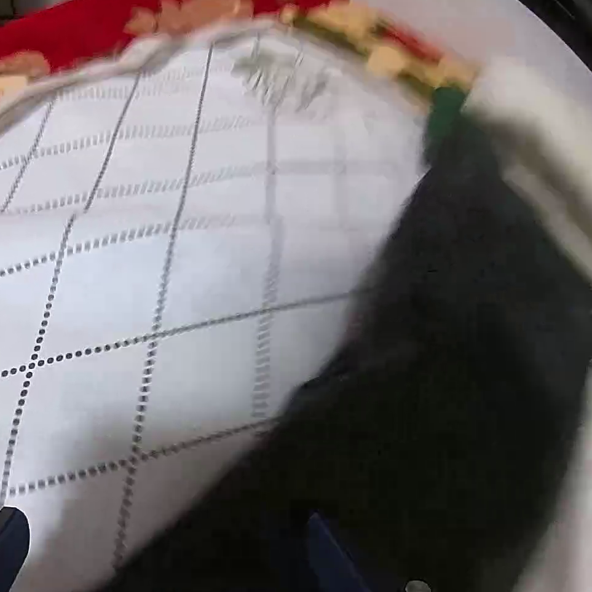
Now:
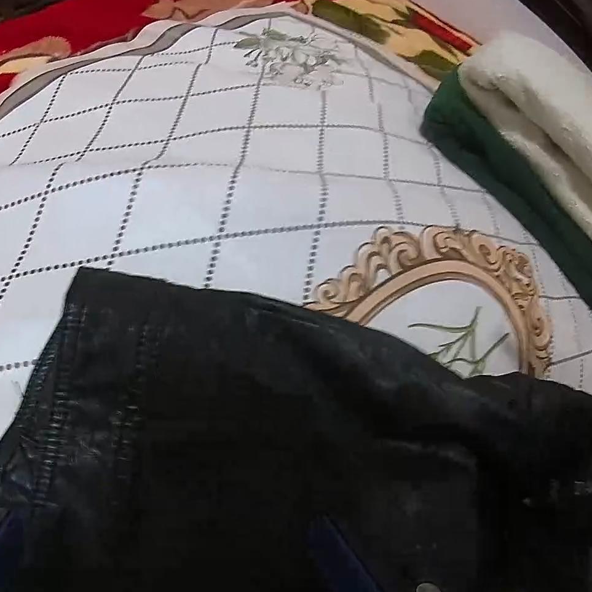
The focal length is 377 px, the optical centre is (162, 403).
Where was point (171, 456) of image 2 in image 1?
[272, 573]
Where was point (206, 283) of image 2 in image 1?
[265, 370]
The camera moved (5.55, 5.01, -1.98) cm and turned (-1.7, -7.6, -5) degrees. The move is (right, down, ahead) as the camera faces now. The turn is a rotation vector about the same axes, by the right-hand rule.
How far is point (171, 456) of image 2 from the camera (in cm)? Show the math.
In image 1: (272, 573)
Lens distortion: too large to triangulate
Depth ≈ 15.9 cm
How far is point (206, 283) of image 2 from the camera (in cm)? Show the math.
In image 1: (265, 370)
Lens distortion: small
With the camera's turn undone = (265, 370) rotated by (1.7, 7.6, 5) degrees = (325, 369)
Parallax in x = 325 - 206 = 119 px
Pixels from centre = 325 - 162 = 163 px
Depth = (focal length × move right - pixels from centre × move ahead) / parallax = (377 × 5.55 - 163 × (-1.98)) / 119 = (2092.35 - (-322.74)) / 119 = 2415.09 / 119 = 20.3 cm
